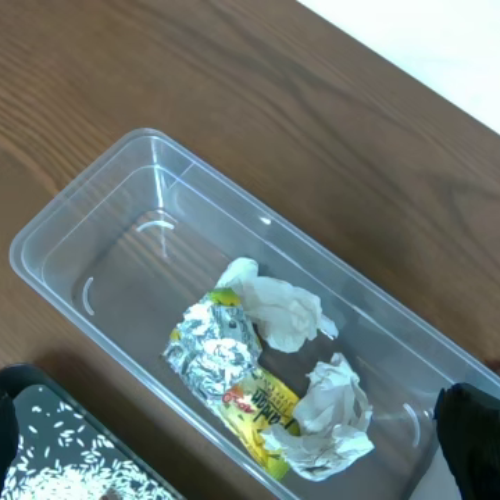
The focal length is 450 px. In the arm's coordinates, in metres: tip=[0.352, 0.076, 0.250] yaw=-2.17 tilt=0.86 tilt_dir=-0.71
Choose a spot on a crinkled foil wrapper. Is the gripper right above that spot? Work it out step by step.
Crinkled foil wrapper: at (218, 353)
Where the gripper would land: (177, 431)
Gap right in the image ≈ 0.025 m
Gap up in the image ≈ 0.050 m
Image right, in the arm's axes = (cos(yaw), sin(yaw)) = (cos(-2.17), sin(-2.17)) = (-0.564, -0.826)
Image up, in the arm's axes = (-sin(yaw), cos(yaw)) = (0.826, -0.564)
Move = gap right × image right + gap up × image up = 0.025 × (-0.564, -0.826) + 0.050 × (0.826, -0.564) = (0.027, -0.049) m
Target = tip + move = (0.352, 0.076) + (0.027, -0.049) = (0.379, 0.027) m
Length of the move = √(0.027² + (-0.049)²) = 0.056 m
Lined up (within 0.02 m)? 0.056 ≥ 0.02, so no
